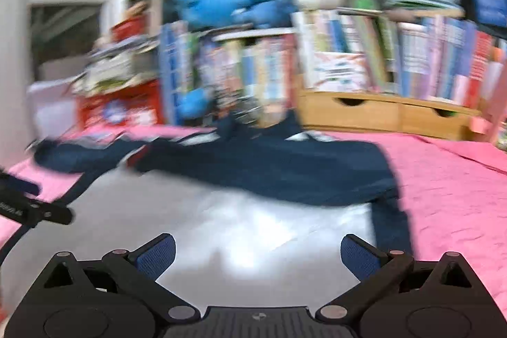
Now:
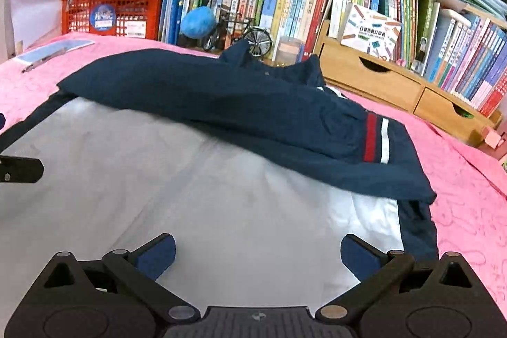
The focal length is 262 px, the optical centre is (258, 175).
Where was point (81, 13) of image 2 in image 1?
[95, 109]
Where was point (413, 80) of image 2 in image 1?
[389, 101]
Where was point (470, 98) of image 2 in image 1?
[449, 97]
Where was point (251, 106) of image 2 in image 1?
[235, 159]
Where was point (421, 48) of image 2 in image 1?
[388, 69]
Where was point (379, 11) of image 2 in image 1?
[342, 50]
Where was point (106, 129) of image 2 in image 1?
[126, 193]
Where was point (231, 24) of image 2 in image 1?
[222, 99]
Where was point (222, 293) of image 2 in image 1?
[204, 281]
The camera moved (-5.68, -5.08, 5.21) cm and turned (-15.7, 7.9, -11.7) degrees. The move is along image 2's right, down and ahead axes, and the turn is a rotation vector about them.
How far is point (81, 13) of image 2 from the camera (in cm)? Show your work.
Match in image 1: (95, 109)
Lens distortion: too large to triangulate
Depth by eye ≈ 48.8 cm
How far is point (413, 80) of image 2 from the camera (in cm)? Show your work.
Match in image 1: (389, 101)
Lens distortion: too large to triangulate
Depth by eye ≈ 45.8 cm
